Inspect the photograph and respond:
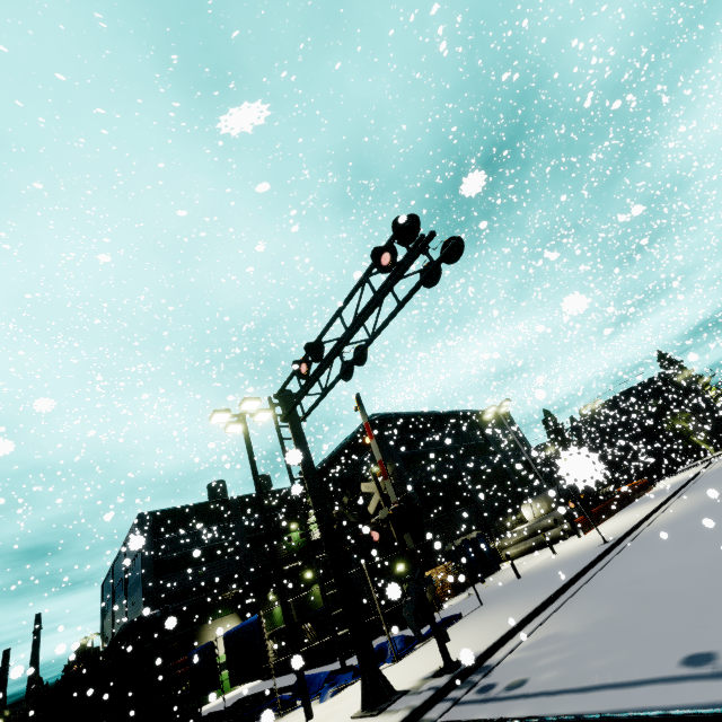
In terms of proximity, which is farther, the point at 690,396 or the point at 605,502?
the point at 690,396

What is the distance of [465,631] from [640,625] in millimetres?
6484

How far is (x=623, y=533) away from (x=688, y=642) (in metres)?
13.9

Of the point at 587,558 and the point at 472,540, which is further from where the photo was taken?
the point at 472,540

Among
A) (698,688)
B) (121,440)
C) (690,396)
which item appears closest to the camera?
(698,688)

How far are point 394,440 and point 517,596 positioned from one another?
19.6 meters

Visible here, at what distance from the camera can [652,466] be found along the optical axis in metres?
51.2

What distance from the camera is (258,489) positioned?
13.2m

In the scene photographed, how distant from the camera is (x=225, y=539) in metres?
35.0

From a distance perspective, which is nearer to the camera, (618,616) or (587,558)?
(618,616)

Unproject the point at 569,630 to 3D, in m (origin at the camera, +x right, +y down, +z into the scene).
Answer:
(5.03, 6.50, 8.73)

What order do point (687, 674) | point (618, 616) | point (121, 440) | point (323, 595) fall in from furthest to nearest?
point (121, 440), point (323, 595), point (618, 616), point (687, 674)

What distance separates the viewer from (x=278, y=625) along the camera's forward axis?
2855 cm

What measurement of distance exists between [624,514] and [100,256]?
3157 cm

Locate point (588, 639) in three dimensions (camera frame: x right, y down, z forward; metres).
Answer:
(4.84, 5.92, 7.68)

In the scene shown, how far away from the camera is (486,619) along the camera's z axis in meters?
12.3

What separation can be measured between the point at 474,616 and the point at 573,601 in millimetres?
4323

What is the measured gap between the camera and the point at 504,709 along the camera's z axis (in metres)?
6.32

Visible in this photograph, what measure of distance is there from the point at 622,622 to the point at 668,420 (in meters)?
57.5

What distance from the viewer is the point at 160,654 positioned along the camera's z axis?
27281 mm

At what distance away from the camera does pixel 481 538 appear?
92.5 ft

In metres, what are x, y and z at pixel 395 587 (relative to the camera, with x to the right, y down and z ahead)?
(0.30, 1.97, 3.14)

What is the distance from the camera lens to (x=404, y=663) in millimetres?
11398
